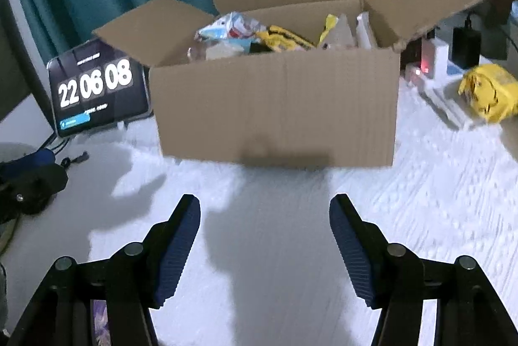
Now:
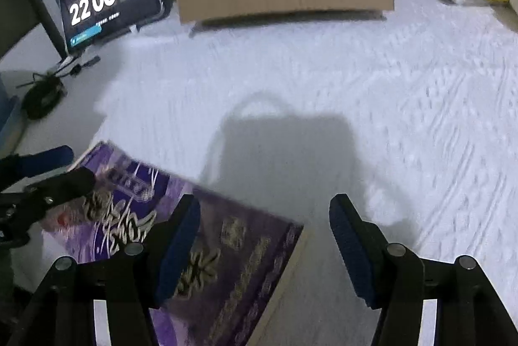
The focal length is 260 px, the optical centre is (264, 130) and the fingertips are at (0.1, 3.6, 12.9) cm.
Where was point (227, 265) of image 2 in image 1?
out of view
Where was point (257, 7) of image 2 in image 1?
[240, 154]
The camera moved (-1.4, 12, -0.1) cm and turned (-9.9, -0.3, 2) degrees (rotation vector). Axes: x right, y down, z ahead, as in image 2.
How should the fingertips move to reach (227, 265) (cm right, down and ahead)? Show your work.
Same point in image 1: out of view, so can't triangulate
Estimated depth ≈ 11.8 cm
Right of the camera ≈ -1.9 cm
Down from the camera ≈ 6.8 cm
Offset = (right, down, depth) − fingertips = (-1.9, 6.8, 11.8) − (0.1, 3.6, 12.9) = (-2.0, 3.2, -1.1) cm
Between the fingers? no
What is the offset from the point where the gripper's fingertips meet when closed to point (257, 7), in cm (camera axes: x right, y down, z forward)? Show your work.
Same point in image 1: (240, 154)
Lens distortion: too large to triangulate
Estimated depth ≈ 27.4 cm
Right of the camera ≈ -0.8 cm
Down from the camera ≈ -14.1 cm
Offset = (right, down, depth) − fingertips = (-0.8, -14.1, 27.4) − (0.1, 3.6, 12.9) = (-0.9, -17.7, 14.5) cm
Between the fingers? no
